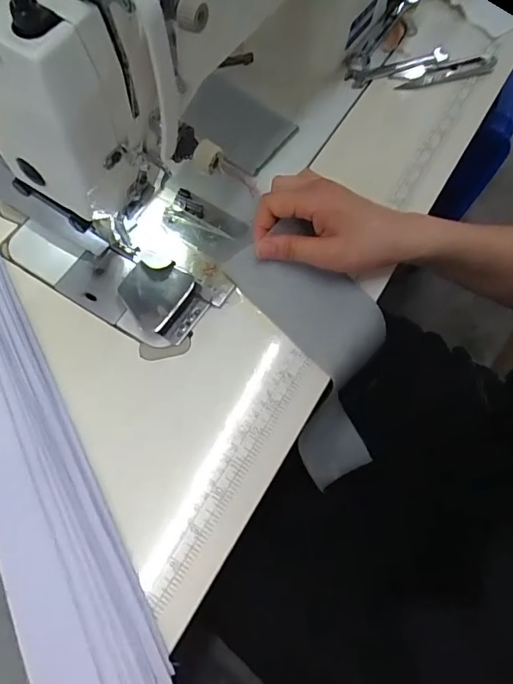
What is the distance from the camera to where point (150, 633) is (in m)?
0.302

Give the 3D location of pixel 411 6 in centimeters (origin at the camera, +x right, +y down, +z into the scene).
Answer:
(18.0, -39.1, 53.8)

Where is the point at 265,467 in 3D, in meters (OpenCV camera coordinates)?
(0.007, 0.095, 0.350)

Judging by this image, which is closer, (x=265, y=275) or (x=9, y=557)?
(x=9, y=557)

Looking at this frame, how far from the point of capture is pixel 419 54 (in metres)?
0.513

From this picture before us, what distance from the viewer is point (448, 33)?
1.708 feet

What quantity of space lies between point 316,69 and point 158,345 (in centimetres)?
32.1

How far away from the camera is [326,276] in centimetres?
39.9

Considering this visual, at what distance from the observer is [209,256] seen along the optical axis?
0.411 metres

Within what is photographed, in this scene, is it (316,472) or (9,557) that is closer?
(9,557)

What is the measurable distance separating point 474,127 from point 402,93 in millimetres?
83

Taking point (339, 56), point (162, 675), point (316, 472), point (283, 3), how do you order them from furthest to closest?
1. point (316, 472)
2. point (339, 56)
3. point (283, 3)
4. point (162, 675)

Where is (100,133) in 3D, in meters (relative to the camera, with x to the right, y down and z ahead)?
(-0.087, -0.116, 0.256)

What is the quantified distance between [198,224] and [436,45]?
1.162 ft

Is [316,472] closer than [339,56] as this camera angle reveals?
No

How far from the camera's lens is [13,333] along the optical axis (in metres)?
0.360

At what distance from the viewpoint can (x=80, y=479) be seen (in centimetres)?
32.8

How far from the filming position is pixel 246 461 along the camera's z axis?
0.348 m

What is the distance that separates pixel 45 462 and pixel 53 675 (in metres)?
0.129

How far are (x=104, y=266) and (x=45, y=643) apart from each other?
27.5 cm

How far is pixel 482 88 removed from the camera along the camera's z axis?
1.595 ft

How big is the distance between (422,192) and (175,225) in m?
0.238

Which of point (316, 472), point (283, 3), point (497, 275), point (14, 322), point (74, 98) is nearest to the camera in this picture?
point (74, 98)
